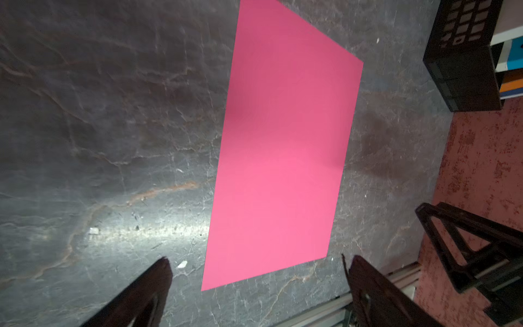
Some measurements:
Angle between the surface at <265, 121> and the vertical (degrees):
89 degrees
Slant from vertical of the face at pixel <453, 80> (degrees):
1 degree
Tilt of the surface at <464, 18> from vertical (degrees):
4 degrees
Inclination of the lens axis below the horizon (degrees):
56 degrees
